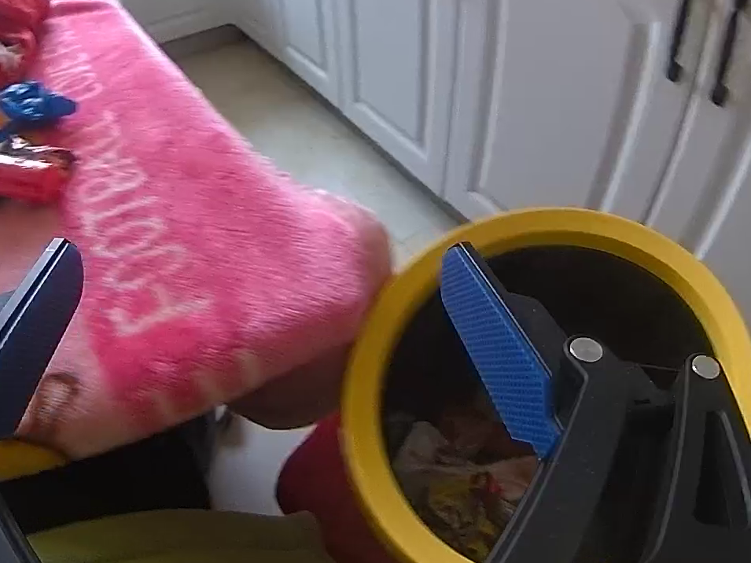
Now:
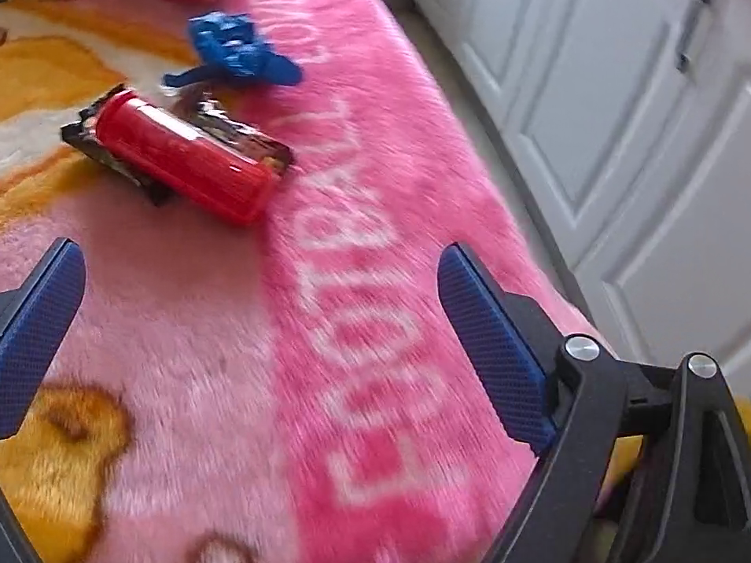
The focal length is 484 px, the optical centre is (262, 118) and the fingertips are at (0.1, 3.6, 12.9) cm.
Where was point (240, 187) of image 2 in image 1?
[38, 179]
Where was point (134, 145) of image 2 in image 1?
out of view
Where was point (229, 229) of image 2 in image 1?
[40, 208]
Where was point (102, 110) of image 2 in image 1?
out of view
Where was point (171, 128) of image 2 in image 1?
out of view
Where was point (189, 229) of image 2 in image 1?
[16, 216]
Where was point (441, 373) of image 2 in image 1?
[182, 244]
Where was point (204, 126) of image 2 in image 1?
[15, 155]
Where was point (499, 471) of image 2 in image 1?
[235, 291]
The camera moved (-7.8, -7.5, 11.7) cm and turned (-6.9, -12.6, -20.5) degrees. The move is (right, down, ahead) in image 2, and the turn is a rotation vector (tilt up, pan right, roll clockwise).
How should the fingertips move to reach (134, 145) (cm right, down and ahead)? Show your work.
Match in image 1: out of view, so can't triangulate
Depth by eye ~ 22.7 cm
Right of the camera ~ -6.2 cm
Down from the camera ~ 1.3 cm
Offset = (right, down, depth) - fingertips = (-6.2, 1.3, 22.7) - (0.1, 3.6, 12.9) = (-6.3, -2.3, 9.8) cm
Between the fingers? no
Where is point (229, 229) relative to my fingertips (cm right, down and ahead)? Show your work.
Match in image 1: (40, 208)
Lens distortion: large, but it has little effect on this depth
Corrected for the turn = (40, 208) rotated by (6.9, 12.6, 20.5) degrees = (152, 87)
Shift in y = 87 - 229 = -142 px
Pixels from centre = 87 - 118 = -31 px
Depth = (focal length * move down - pixels from centre * move ahead) / shift = (484 * (-7.5) - (-31) * 11.7) / (-142) = (-3630 - (-362.7)) / (-142) = -3267.3 / (-142) = 23.0 cm
Right of the camera = (x - centre x) * depth / focal length = (229 - 262) * 23.0 / 484 = -1.6 cm
Down from the camera = (y - centre y) * depth / focal length = (229 - 118) * 23.0 / 484 = 5.3 cm
Offset = (right, down, depth) - fingertips = (-1.6, 5.3, 23.0) - (0.1, 3.6, 12.9) = (-1.7, 1.7, 10.1) cm
Between the fingers? no
